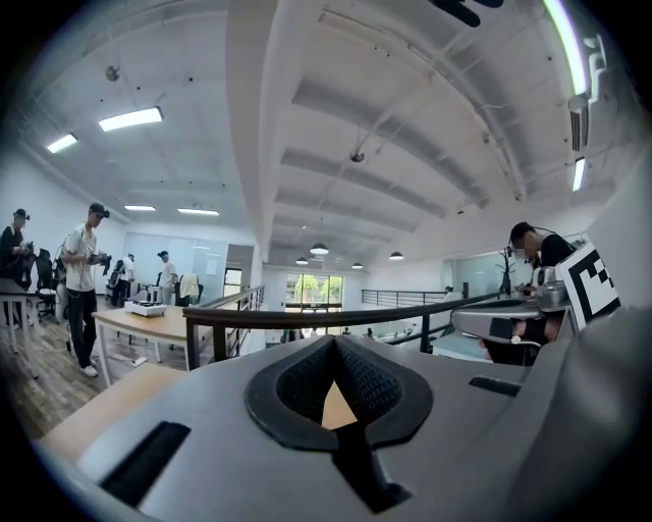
> Which one is less deep in the scene, the surface at x=399, y=127 or the surface at x=191, y=219? Answer in a sentence.
Between the surface at x=399, y=127 and the surface at x=191, y=219, the one that comes first in depth is the surface at x=399, y=127.
> Depth estimate for the surface at x=329, y=282, please. Answer in a sentence.
Measured from the camera, the surface at x=329, y=282 is 6.40 m away.
> Would the surface at x=350, y=134 be more than 1 m from the camera in this shot? Answer yes or no.
yes
> Find the depth of the surface at x=313, y=134. Answer in a sentence.
The camera sees the surface at x=313, y=134 at a depth of 2.30 m.
> What's the distance from my viewpoint to the surface at x=320, y=143? Answer in a sentence.
The surface at x=320, y=143 has a depth from the camera of 2.52 m.
> Tell me how far into the scene the surface at x=253, y=341 sits, measured from the camera. Answer in a sentence.
Measured from the camera, the surface at x=253, y=341 is 2.25 m away.
